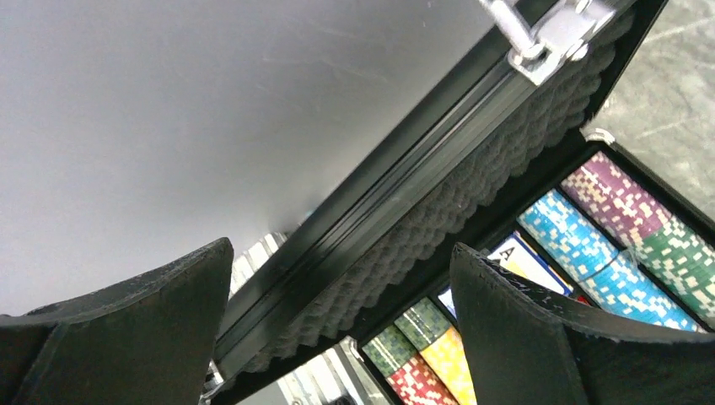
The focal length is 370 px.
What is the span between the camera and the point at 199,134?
207mm

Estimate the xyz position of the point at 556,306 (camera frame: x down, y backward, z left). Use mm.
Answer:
(23, -82, -46)

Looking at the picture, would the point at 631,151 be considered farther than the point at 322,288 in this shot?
Yes

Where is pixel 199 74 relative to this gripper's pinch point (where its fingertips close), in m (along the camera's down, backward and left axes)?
(-0.078, -0.020, 0.067)

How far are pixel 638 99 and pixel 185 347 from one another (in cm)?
37.6

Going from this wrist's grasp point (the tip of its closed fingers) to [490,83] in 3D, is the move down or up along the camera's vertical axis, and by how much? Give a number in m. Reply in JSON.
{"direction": "up", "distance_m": 0.059}

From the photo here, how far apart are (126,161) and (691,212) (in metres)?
0.375

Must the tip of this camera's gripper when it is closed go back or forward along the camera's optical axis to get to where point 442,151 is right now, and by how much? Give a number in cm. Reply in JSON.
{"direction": "back", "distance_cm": 1.9}

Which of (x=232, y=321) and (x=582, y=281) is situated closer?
(x=232, y=321)

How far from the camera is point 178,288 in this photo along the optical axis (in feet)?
0.333

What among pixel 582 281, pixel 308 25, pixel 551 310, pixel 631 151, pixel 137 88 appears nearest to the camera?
pixel 551 310

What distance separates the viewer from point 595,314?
7.9 centimetres

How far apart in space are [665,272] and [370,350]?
0.797 feet

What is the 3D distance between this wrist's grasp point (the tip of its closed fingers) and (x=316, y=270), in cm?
1.4

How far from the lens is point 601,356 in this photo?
0.187ft

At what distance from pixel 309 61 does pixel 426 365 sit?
0.922 ft

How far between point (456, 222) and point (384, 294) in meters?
0.095

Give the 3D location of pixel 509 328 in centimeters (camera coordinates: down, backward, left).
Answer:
(3.1, -9.0, -3.8)

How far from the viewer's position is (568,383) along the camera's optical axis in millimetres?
66

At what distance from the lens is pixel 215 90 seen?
18.4 centimetres

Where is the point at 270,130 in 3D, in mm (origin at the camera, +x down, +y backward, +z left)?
(-50, -244, 58)

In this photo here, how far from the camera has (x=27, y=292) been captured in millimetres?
249

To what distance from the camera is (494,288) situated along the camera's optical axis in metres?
0.100

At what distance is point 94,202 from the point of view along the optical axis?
8.11 inches

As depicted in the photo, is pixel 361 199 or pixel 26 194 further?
pixel 26 194

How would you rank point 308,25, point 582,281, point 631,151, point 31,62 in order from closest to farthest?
point 31,62, point 308,25, point 582,281, point 631,151

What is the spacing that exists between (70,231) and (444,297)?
288mm
